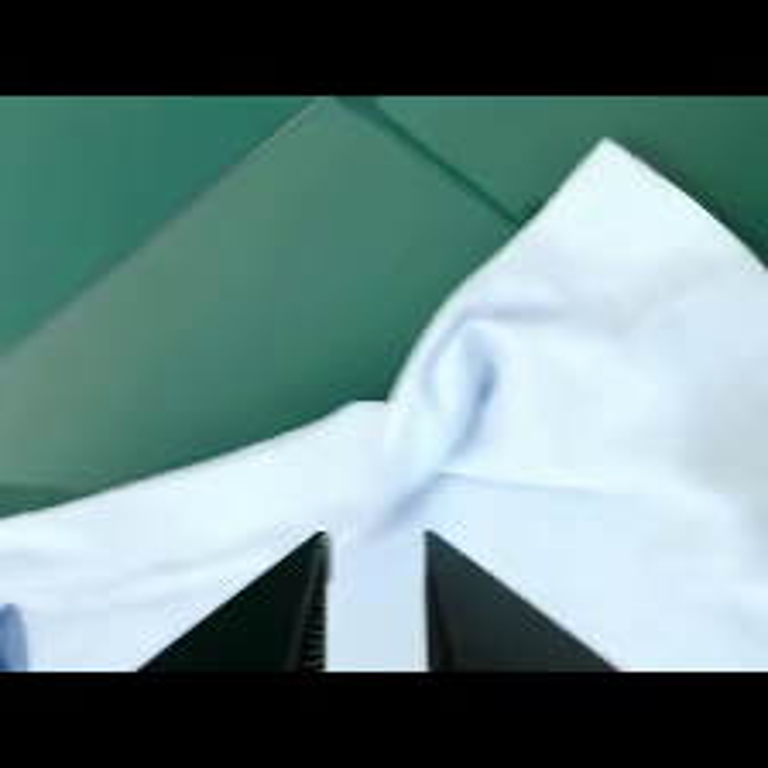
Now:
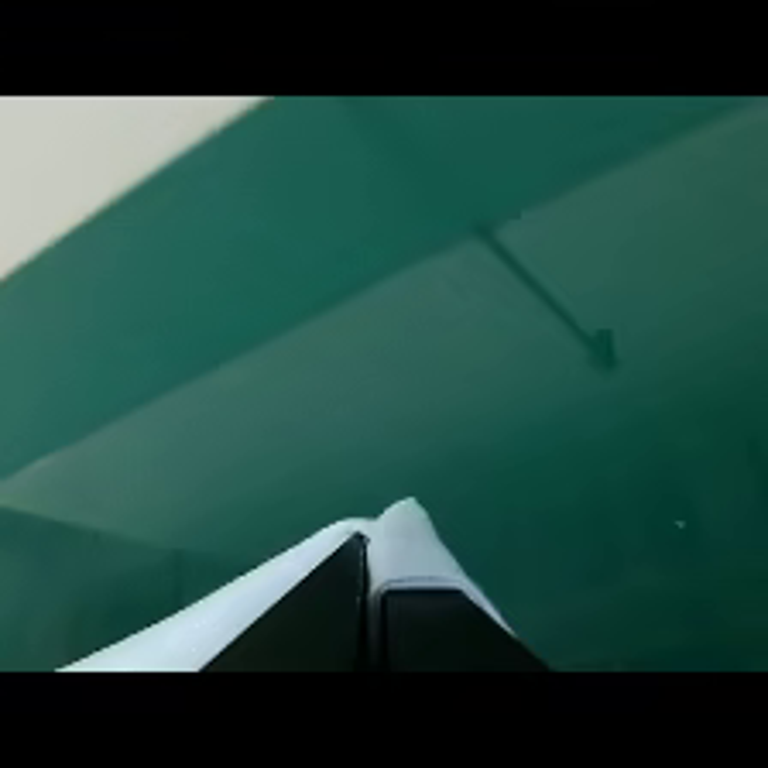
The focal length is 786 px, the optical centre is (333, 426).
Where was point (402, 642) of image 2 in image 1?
on the gripper
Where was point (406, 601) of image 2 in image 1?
on the gripper
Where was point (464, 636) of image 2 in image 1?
on the gripper
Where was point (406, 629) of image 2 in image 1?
on the gripper
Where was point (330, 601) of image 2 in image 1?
on the gripper
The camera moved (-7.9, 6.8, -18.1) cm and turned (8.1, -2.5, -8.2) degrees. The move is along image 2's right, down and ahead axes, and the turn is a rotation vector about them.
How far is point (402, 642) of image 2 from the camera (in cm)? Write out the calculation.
Match in image 1: it moves with the camera, so can't triangulate
Depth ≈ 11.7 cm
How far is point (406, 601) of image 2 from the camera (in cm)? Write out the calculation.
Match in image 1: it moves with the camera, so can't triangulate
Depth ≈ 12.9 cm
